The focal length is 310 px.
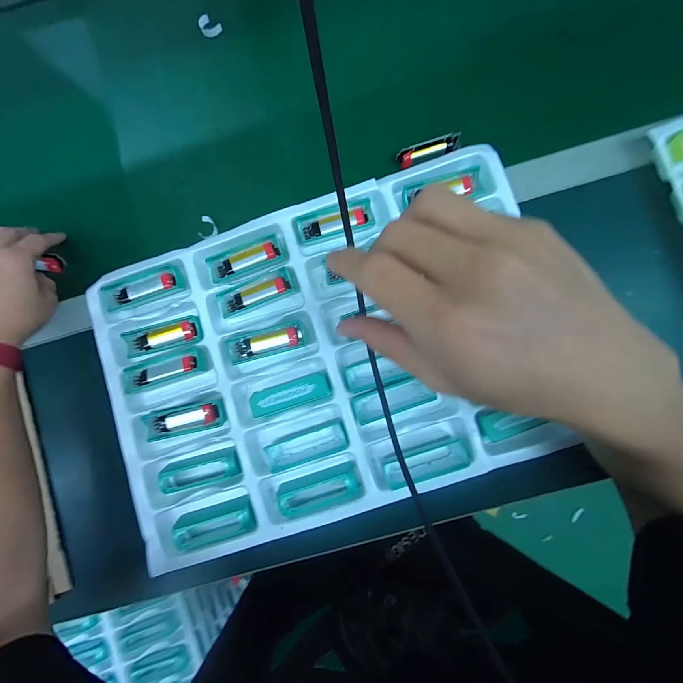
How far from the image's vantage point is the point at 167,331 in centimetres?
33.3

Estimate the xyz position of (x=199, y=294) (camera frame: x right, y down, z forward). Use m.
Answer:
(-0.150, -0.049, 0.330)

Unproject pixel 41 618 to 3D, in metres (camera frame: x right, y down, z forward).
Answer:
(-0.243, 0.224, 0.253)

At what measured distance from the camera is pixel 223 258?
0.33 meters

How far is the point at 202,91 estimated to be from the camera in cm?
38.9

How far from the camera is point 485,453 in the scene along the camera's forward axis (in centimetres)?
30.3

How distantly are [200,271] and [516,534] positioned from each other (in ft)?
4.10

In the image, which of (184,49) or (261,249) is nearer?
(261,249)

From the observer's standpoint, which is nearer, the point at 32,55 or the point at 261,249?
the point at 261,249

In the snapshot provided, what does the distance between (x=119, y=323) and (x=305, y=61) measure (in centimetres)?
40.8

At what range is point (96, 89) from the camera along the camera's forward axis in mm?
399

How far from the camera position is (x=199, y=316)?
0.33 meters

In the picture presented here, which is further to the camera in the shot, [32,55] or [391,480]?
[32,55]

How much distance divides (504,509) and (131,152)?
1318 mm

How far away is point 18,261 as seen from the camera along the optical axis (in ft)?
0.98

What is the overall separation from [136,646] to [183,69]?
79.7 centimetres

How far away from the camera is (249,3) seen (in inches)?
15.07

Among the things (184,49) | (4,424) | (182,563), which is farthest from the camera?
(184,49)

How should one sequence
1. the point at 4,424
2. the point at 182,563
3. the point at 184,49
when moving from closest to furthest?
the point at 4,424 → the point at 182,563 → the point at 184,49

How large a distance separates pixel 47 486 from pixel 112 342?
0.17 m

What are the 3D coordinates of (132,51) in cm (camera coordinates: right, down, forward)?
(-26.0, -36.0, 38.9)

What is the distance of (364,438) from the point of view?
319 millimetres

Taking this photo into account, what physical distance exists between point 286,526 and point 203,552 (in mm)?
89
